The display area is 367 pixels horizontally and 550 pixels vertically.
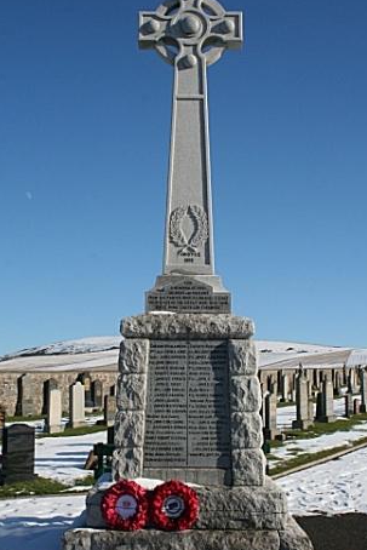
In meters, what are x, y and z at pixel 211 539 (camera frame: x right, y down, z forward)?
(0.23, 2.18, 5.07)

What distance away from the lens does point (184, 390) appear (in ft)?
19.0

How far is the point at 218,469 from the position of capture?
218 inches

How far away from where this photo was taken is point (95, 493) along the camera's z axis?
17.3ft

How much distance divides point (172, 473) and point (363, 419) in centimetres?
1812

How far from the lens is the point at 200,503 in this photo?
5.23m

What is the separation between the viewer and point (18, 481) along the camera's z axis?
33.4 ft

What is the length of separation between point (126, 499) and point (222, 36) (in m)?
4.94

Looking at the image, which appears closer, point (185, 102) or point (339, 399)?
point (185, 102)

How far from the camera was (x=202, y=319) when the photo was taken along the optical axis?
5.88 meters

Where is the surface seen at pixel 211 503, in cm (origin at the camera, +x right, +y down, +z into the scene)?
(24, 194, 524)

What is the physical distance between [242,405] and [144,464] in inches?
41.3

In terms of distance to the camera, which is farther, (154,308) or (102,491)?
(154,308)

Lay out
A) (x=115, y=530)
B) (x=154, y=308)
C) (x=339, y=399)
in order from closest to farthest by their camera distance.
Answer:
(x=115, y=530)
(x=154, y=308)
(x=339, y=399)

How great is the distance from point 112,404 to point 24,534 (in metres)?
13.1

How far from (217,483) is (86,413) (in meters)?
19.7

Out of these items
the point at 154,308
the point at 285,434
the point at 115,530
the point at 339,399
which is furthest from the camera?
the point at 339,399

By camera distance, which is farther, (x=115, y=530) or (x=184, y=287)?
(x=184, y=287)

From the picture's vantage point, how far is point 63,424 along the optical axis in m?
20.0

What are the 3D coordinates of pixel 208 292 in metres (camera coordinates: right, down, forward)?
(0.26, 0.18, 6.26)

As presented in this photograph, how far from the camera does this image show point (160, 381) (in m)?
5.80

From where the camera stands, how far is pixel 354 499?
322 inches

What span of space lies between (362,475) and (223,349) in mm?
5619
